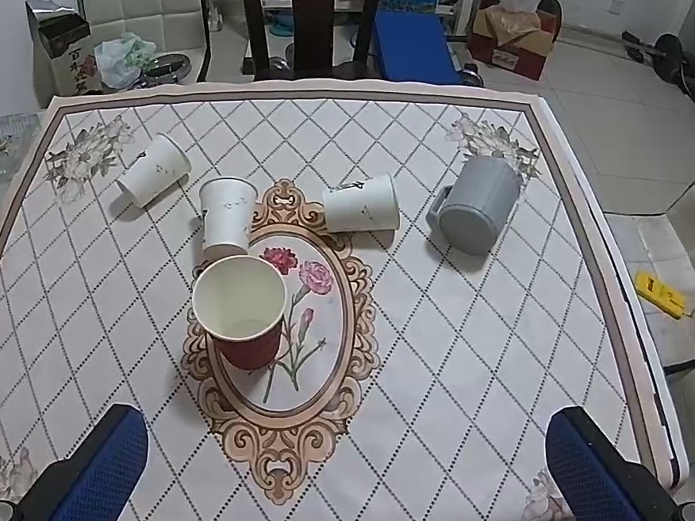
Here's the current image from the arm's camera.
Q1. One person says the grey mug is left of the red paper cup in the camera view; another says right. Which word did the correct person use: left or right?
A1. Right.

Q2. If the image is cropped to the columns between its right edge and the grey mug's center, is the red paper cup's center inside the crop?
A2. No.

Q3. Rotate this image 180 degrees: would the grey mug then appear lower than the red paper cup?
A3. Yes.

